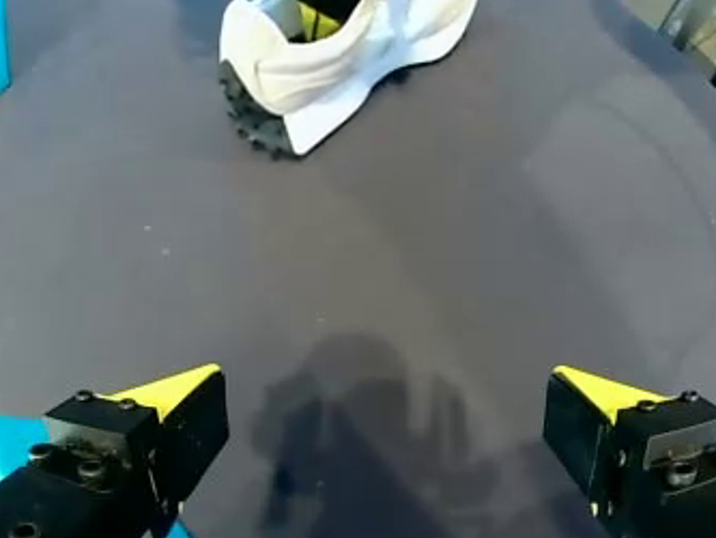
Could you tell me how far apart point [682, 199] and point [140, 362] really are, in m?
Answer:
It's about 0.457 metres.
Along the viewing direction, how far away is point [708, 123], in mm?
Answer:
344 millimetres or so.
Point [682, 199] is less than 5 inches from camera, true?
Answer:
No.
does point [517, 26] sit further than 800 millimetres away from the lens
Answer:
No.
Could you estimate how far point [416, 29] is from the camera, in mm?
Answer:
Maybe 322 millimetres.
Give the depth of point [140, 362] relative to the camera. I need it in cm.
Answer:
29.9 centimetres.
